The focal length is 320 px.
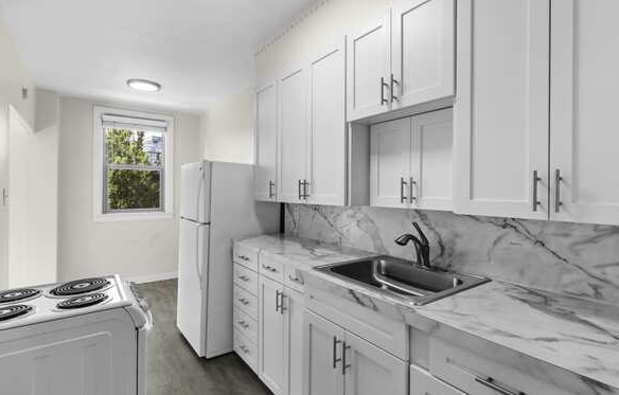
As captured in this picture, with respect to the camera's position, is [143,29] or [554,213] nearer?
[554,213]

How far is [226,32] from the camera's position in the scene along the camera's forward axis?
2685 millimetres

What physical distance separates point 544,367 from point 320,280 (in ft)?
3.12

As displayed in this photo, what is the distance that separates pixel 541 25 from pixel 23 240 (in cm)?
532

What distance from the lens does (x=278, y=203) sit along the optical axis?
314cm

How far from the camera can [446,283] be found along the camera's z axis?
5.31 feet

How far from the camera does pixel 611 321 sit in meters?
1.05

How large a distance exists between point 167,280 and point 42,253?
1.58 m

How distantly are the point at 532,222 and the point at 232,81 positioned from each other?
3.38 m

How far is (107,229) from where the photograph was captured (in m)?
4.63

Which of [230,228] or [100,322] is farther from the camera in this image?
[230,228]

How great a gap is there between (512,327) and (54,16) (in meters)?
3.40

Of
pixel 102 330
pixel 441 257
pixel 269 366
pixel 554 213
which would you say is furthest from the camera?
pixel 269 366

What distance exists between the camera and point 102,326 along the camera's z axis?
125 centimetres

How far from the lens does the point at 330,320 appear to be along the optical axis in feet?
5.13

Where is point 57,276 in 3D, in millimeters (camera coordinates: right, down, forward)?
(-3232, 1021, 4225)

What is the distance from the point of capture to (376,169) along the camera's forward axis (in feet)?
6.42

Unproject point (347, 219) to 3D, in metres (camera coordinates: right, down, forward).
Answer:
(0.28, 0.17, 2.42)

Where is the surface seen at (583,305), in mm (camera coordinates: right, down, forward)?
(1022, 403, 1193)

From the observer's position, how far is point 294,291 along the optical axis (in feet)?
6.33

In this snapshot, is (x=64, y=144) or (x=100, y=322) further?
(x=64, y=144)

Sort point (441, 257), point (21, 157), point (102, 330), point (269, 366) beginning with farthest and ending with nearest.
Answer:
point (21, 157), point (269, 366), point (441, 257), point (102, 330)

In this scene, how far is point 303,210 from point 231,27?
1.61 m
